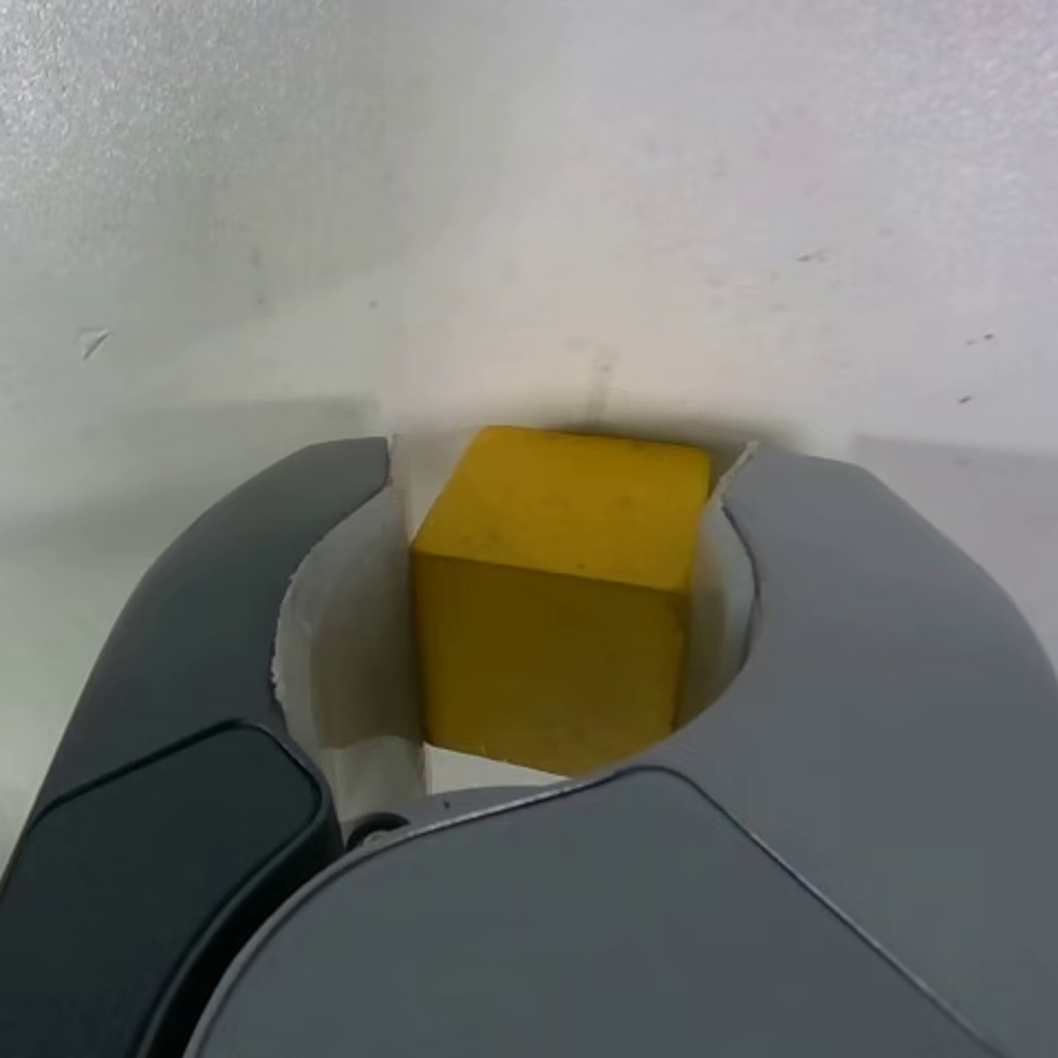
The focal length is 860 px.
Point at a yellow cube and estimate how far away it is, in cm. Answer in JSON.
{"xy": [556, 541], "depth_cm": 11.3}
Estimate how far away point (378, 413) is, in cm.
15.4
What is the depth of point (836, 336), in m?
0.122
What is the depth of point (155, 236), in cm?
15.1
